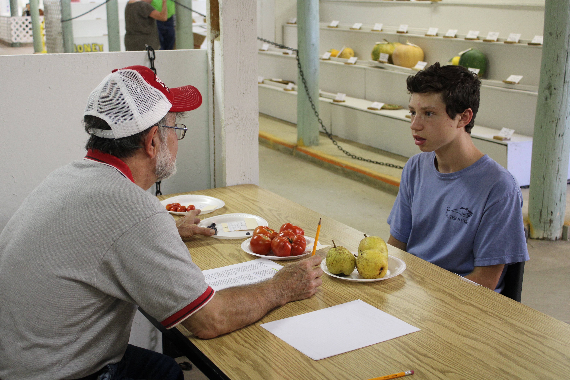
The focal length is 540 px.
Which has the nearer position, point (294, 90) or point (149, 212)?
point (149, 212)

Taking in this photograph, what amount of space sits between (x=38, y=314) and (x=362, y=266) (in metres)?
1.03

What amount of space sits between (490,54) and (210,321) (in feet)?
18.2

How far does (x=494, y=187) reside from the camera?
6.74 feet

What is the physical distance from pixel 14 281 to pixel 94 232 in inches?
9.7

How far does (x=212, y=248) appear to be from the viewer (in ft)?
7.29

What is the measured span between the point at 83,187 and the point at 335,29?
7.51 meters

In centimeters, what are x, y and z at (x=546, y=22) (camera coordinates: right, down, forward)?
(204, -130, 421)

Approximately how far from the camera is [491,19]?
6203mm

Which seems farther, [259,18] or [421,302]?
[259,18]

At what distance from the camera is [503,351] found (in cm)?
146

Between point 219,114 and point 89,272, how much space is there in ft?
6.05

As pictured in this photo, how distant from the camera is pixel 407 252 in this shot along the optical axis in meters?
2.37

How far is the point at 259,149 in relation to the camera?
27.1 ft

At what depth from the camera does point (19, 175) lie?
283 centimetres

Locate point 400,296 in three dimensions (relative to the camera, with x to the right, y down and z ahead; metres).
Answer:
(0.38, 0.35, 1.79)

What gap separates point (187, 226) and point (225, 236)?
17 centimetres

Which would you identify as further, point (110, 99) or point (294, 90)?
point (294, 90)

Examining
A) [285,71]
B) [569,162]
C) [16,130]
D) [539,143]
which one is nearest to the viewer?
[16,130]

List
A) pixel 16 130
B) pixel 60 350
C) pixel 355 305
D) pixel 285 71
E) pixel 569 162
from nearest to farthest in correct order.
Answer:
pixel 60 350, pixel 355 305, pixel 16 130, pixel 569 162, pixel 285 71

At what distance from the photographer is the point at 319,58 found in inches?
303

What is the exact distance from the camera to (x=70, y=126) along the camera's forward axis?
2930 millimetres

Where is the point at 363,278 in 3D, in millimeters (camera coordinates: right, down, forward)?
(276, 314, 1913)
